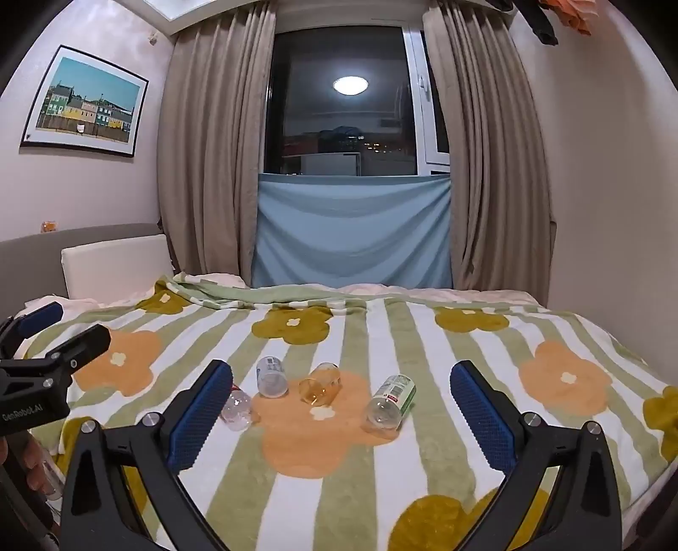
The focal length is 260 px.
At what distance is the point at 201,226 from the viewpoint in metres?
1.096

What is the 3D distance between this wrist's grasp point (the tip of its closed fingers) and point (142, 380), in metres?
0.555

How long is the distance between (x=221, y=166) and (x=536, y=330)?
1.349 meters

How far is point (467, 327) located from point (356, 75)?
4.552 feet

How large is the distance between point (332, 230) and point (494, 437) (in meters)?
1.262

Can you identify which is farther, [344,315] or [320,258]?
[320,258]

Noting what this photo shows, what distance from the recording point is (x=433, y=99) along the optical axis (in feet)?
3.322

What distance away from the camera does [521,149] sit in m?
0.869

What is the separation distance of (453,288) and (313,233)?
0.748 meters

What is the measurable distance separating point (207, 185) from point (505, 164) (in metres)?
1.380

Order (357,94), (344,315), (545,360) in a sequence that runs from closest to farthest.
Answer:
1. (545,360)
2. (344,315)
3. (357,94)

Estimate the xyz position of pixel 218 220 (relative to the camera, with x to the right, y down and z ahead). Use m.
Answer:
(-0.562, -0.302, 1.086)

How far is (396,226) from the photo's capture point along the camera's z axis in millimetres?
1255

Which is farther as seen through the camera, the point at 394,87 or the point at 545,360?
the point at 394,87

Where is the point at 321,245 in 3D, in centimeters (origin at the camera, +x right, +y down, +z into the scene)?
(-9.3, -20.3, 129.5)

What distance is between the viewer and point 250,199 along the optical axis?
1126 millimetres

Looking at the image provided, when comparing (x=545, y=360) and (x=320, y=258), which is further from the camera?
(x=320, y=258)

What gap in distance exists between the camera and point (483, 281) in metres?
1.174

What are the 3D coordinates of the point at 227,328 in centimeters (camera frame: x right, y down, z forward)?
(-31.9, 12.0, 68.7)

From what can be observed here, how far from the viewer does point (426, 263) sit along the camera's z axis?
50.82 inches

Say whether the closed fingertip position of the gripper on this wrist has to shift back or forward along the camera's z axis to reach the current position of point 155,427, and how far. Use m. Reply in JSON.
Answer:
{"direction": "back", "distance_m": 0.071}

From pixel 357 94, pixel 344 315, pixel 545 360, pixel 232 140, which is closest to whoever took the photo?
pixel 545 360

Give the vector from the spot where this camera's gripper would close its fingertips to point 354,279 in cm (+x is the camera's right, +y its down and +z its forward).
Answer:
(6.9, -7.1, 119.6)

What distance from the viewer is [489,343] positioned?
564mm

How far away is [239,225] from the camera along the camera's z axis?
1160mm

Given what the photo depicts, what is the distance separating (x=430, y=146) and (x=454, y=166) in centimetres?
22.8

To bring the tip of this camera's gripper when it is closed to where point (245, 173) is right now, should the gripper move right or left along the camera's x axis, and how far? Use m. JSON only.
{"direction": "left", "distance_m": 0.439}
